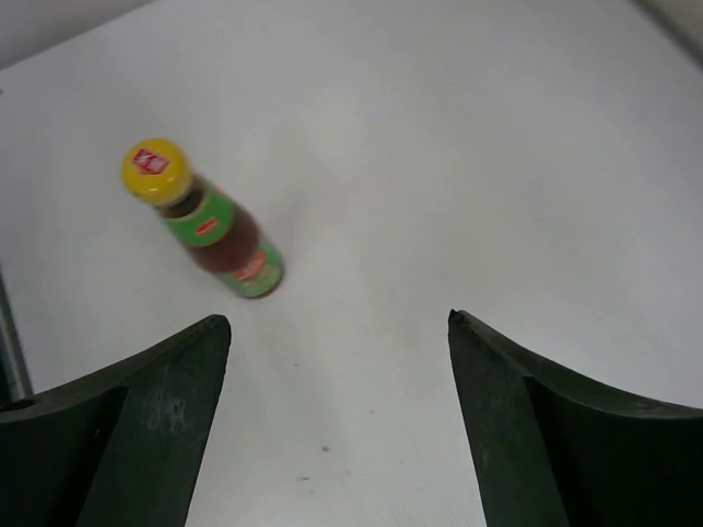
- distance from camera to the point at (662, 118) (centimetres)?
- 41.0 centimetres
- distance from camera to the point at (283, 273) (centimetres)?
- 39.0 centimetres
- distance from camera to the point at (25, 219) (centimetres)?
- 42.9 centimetres
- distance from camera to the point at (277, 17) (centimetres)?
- 48.5 centimetres
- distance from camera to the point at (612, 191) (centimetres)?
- 39.0 centimetres
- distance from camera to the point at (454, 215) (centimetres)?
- 39.4 centimetres
